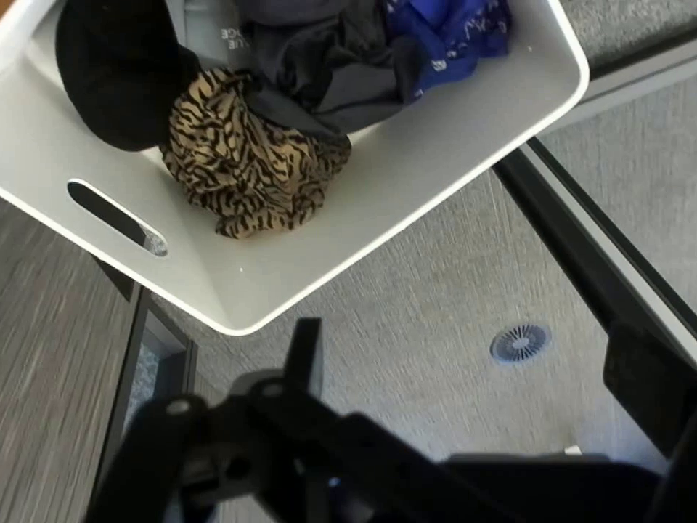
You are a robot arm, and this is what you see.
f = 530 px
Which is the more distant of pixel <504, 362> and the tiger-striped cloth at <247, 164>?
pixel <504, 362>
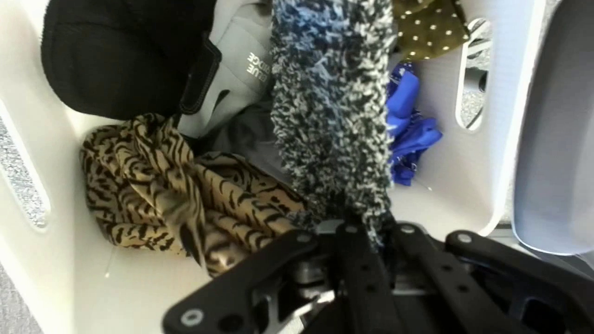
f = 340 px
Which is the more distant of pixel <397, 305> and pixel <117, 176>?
pixel <117, 176>
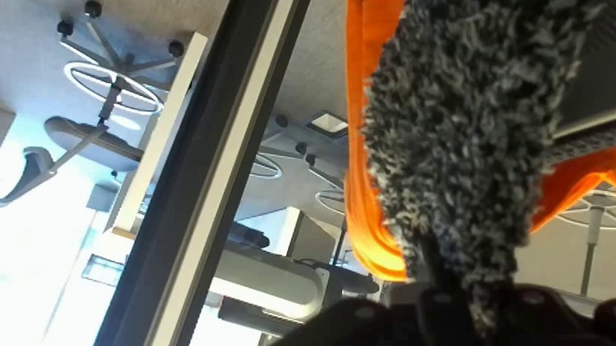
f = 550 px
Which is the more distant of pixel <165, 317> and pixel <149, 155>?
pixel <149, 155>
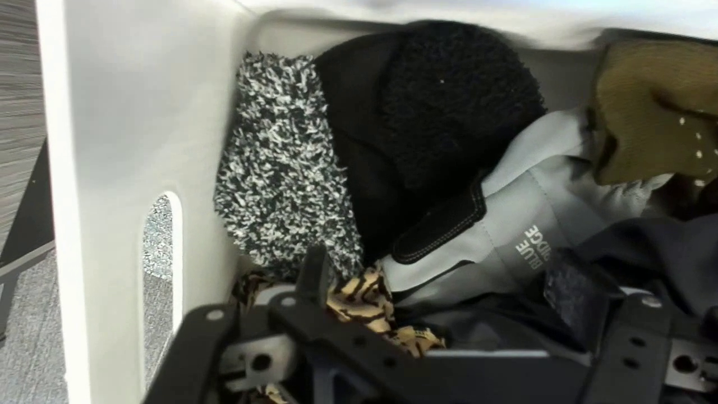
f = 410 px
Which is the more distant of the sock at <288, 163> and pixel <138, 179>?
sock at <288, 163>
